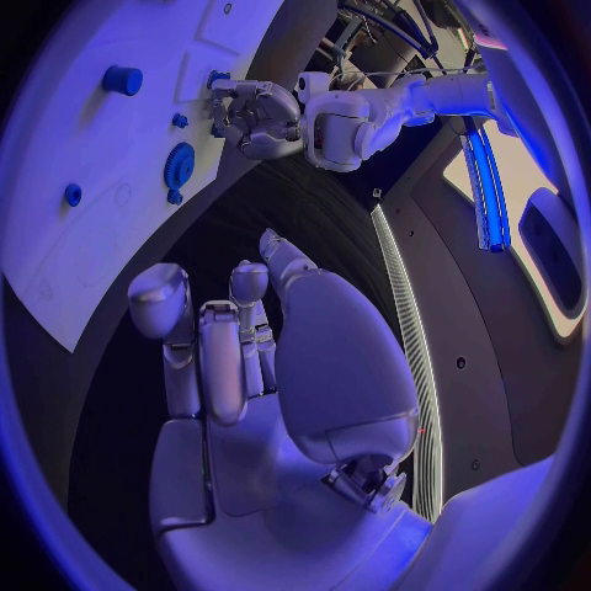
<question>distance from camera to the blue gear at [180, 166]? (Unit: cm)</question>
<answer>18.0 cm</answer>
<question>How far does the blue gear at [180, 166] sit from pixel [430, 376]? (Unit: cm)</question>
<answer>168.2 cm</answer>
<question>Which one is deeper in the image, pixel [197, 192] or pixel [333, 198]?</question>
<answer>pixel [333, 198]</answer>
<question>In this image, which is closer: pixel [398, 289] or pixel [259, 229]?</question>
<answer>pixel [259, 229]</answer>
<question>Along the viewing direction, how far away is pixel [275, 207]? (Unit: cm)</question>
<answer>122.2 cm</answer>
